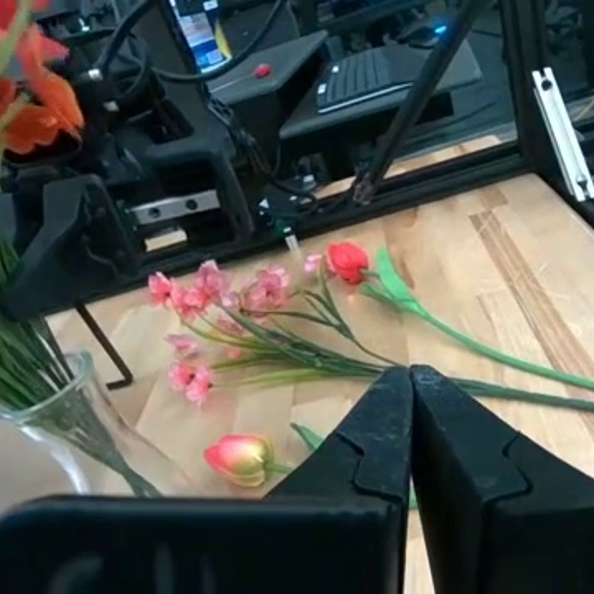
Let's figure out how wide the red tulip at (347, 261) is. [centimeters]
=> 4.1
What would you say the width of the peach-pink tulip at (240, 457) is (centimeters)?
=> 3.0
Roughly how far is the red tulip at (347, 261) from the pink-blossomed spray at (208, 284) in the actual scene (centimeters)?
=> 13.5
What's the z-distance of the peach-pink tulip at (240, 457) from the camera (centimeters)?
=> 33.8
